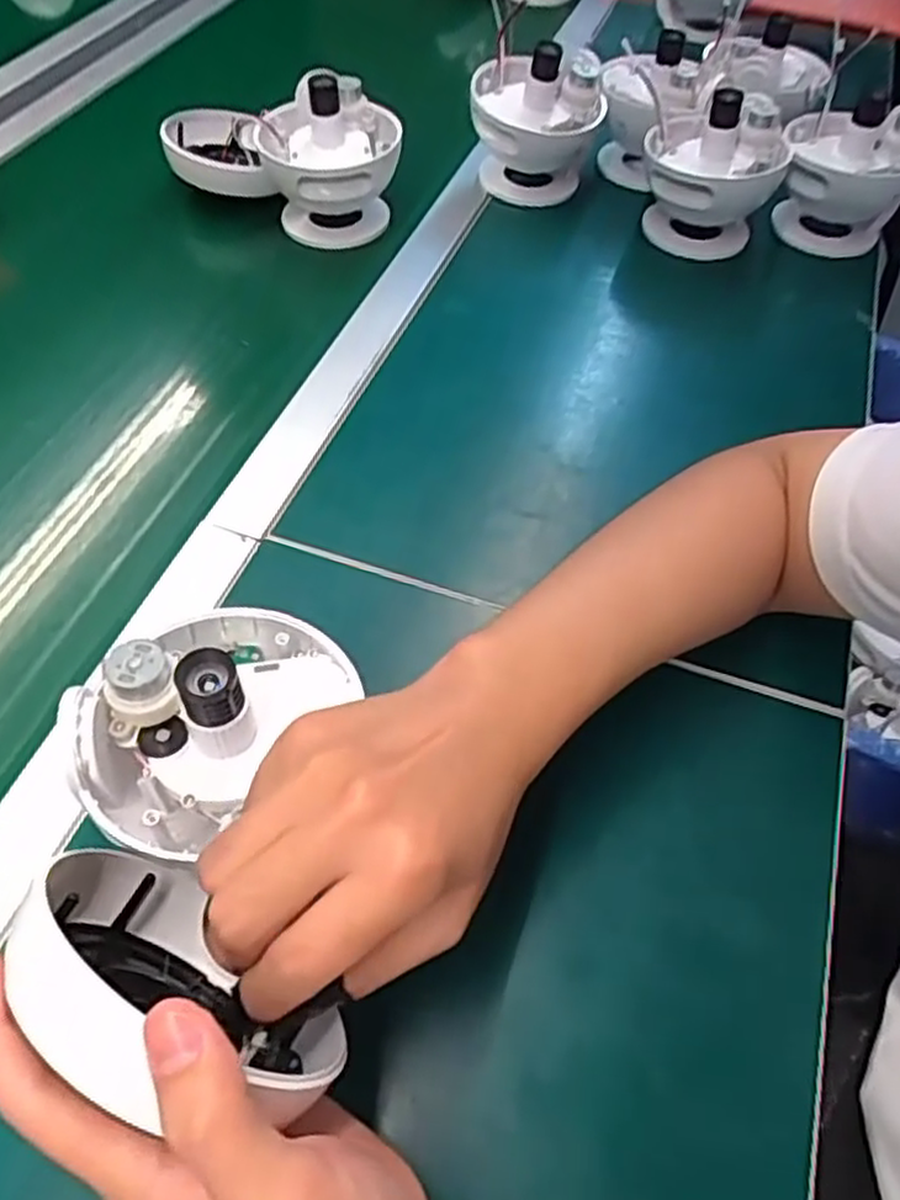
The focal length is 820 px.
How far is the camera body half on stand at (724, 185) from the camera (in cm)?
71.6
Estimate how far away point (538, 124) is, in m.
0.707
